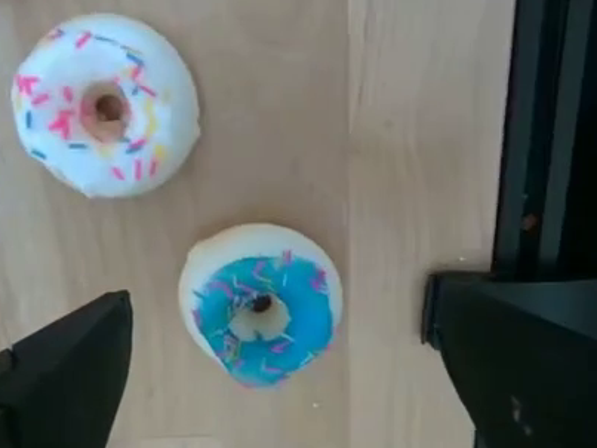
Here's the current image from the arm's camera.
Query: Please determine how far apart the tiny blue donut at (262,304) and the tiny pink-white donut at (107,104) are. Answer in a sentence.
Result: The direct distance between the tiny blue donut at (262,304) and the tiny pink-white donut at (107,104) works out to 7.5 centimetres.
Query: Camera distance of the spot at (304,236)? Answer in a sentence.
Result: The estimated depth of the spot at (304,236) from the camera is 14.3 centimetres.
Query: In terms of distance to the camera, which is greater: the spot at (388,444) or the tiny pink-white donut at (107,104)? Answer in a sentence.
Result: Of the spot at (388,444) and the tiny pink-white donut at (107,104), the one farther from the camera is the spot at (388,444).
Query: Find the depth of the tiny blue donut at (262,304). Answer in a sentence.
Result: The camera sees the tiny blue donut at (262,304) at a depth of 14.9 centimetres.
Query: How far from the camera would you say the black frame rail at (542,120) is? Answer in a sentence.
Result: Seen from the camera, the black frame rail at (542,120) lies at a depth of 14.7 centimetres.
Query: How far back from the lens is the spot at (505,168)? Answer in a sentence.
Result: The z-distance from the camera to the spot at (505,168) is 15.1 centimetres.
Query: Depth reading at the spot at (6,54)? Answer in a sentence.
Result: The depth of the spot at (6,54) is 12.6 centimetres.
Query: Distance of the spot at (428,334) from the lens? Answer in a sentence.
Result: Looking through the camera, the spot at (428,334) is about 16.4 centimetres away.
